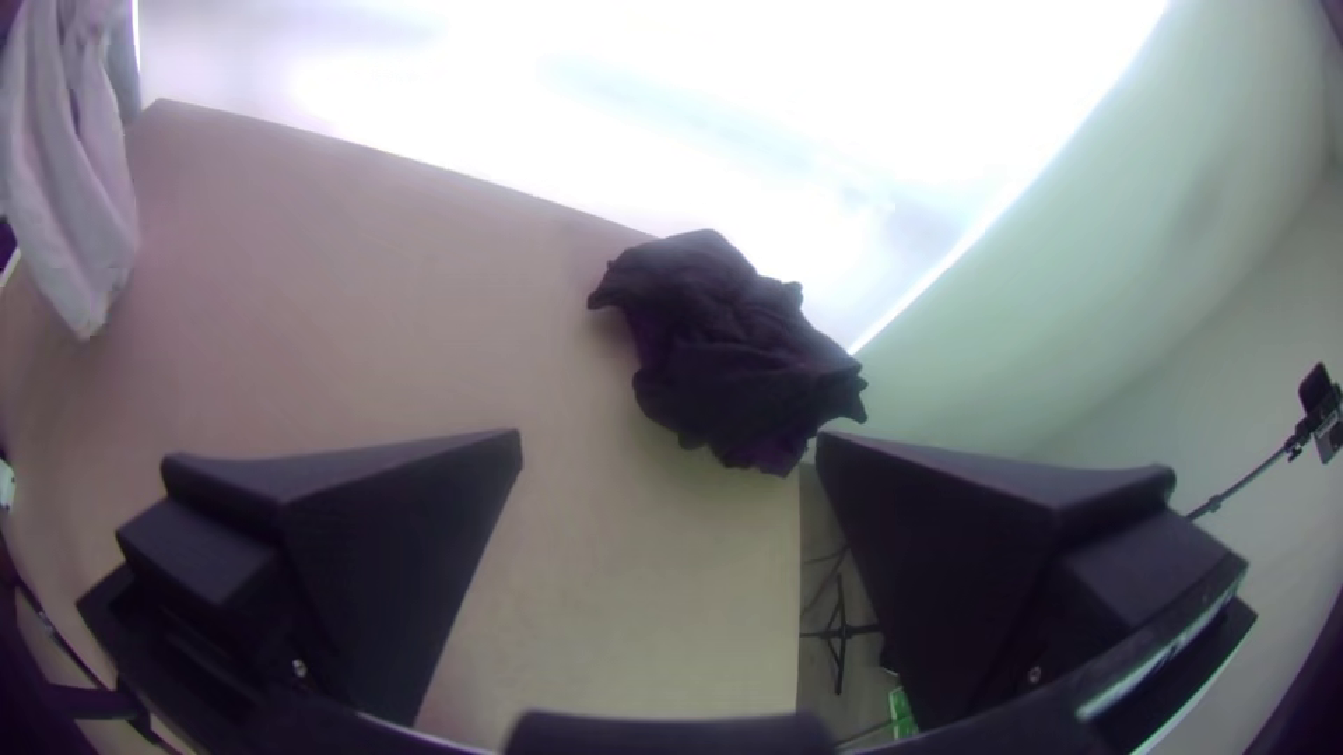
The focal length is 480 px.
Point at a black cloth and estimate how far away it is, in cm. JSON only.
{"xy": [743, 378], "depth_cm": 41.2}
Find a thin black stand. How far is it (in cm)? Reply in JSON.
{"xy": [841, 629], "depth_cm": 122.3}
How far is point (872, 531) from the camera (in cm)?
8.0
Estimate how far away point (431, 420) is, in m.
0.382
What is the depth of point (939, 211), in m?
0.683
